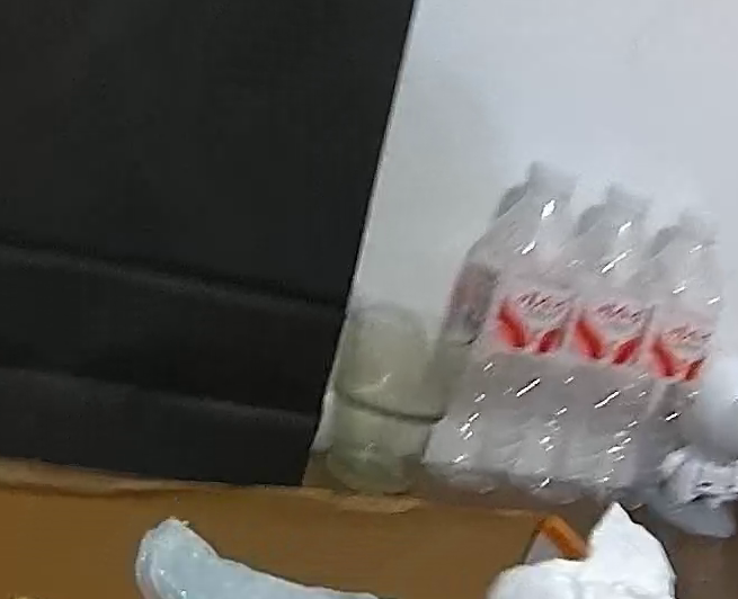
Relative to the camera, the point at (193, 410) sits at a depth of 0.44 m.
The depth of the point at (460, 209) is 0.58 m.
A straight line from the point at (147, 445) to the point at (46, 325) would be 0.08 m long.
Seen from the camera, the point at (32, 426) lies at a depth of 0.42 m.
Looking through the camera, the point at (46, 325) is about 0.41 m away.
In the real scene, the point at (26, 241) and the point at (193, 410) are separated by 0.13 m, point to point.
